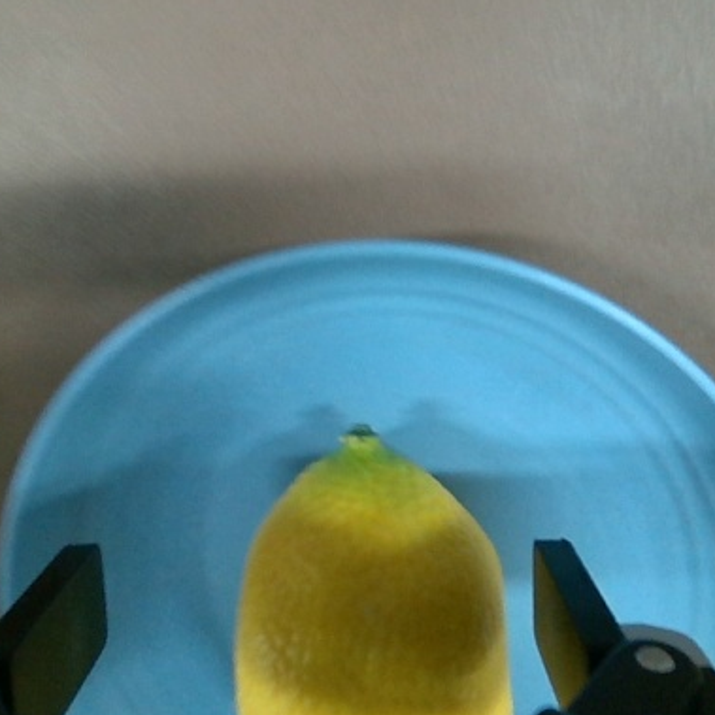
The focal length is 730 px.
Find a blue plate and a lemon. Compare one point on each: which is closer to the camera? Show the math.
Blue plate: pixel (555, 414), depth ≈ 18.2 cm
Lemon: pixel (370, 632), depth ≈ 13.9 cm
Compare the depths: 13.9 < 18.2
Closer: lemon
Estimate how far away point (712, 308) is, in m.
0.18
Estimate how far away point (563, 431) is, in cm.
18.3
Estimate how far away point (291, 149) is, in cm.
18.7
